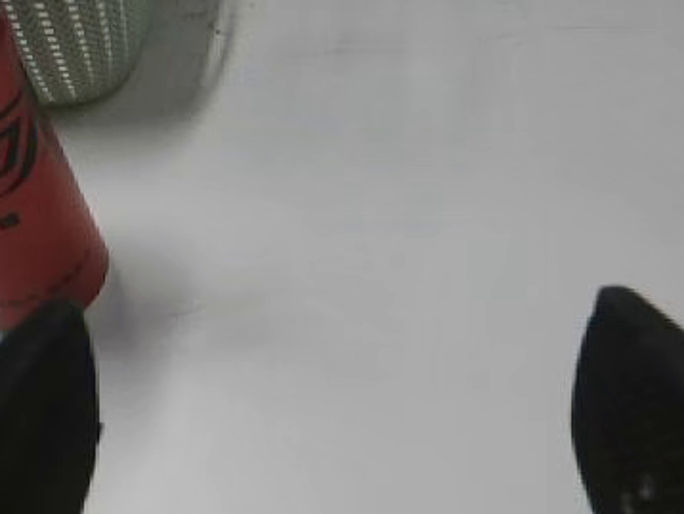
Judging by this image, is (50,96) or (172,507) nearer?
(172,507)

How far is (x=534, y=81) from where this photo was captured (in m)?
0.429

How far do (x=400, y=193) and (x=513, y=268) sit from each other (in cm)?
5.8

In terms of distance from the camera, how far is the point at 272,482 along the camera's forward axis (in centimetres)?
32.9

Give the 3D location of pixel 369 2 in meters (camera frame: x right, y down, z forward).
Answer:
(0.014, -0.129, 0.465)

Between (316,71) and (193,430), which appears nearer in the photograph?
(193,430)

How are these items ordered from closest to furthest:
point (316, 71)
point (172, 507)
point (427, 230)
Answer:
point (172, 507), point (427, 230), point (316, 71)

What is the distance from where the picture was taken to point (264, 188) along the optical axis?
40.0 centimetres

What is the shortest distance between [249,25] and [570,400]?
0.792 feet

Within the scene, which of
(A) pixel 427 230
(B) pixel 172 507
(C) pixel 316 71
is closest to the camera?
(B) pixel 172 507

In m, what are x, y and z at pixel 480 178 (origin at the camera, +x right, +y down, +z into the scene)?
(0.059, -0.033, 0.397)

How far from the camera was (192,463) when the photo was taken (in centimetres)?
33.5

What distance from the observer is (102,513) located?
326 millimetres

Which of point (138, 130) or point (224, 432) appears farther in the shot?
point (138, 130)

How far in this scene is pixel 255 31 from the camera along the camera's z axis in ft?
1.500

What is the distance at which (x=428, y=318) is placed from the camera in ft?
1.180

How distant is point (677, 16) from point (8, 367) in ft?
1.390

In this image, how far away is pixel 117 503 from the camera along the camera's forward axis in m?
0.329

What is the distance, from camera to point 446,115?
41.9 centimetres

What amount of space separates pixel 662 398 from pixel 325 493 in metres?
0.240

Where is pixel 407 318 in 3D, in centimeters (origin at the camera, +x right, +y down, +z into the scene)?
(2.5, 2.3, 36.0)

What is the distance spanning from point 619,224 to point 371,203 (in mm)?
101

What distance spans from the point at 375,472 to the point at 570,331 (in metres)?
0.090
